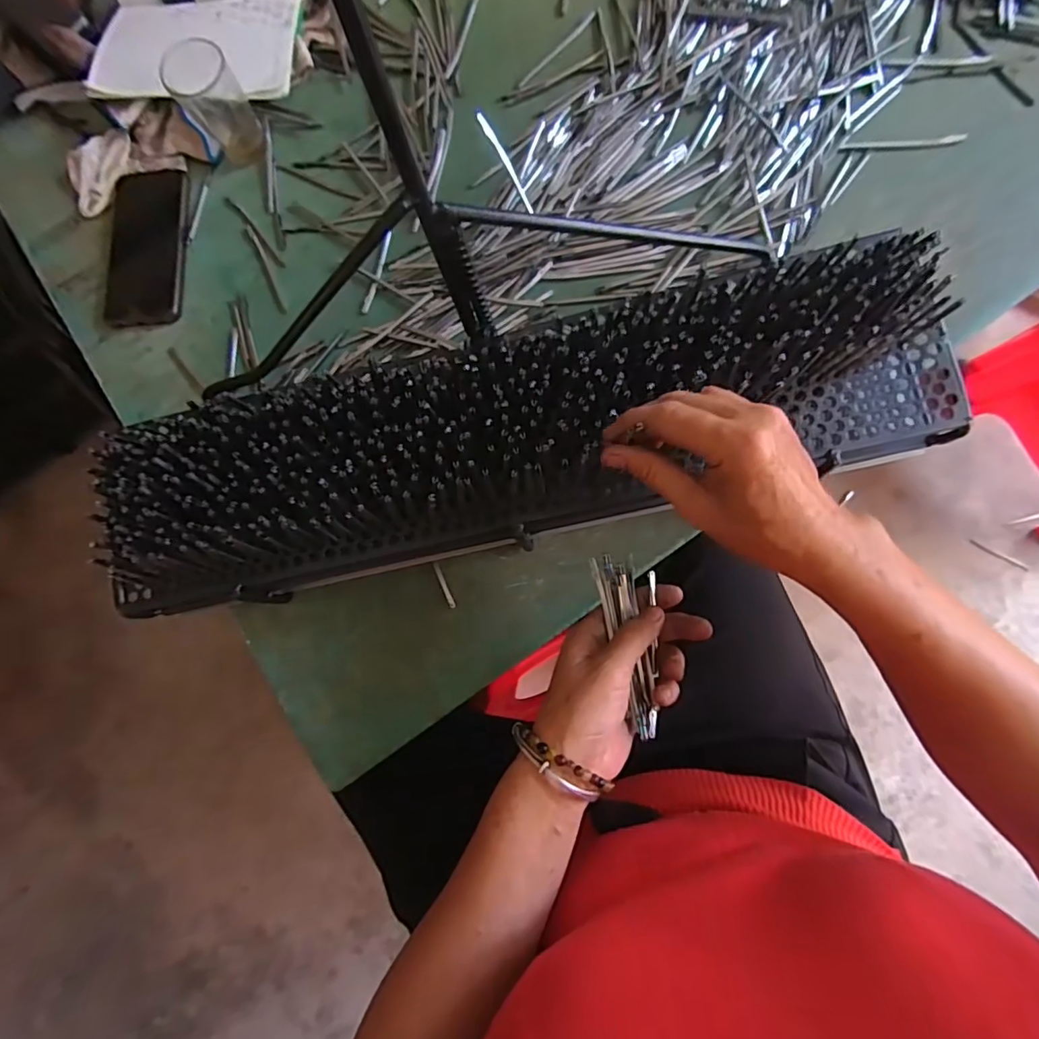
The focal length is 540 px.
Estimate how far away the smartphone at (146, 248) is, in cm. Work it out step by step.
Edge pixels: (153, 172), (141, 327)
True size across the line of sight ≈ 15.3 cm
Apparent size = √((153 − 141)² + (327 − 172)²) = 155 px
Depth = focal length × true size / apparent size = 540 × 15.3 / 155 = 53.3 cm
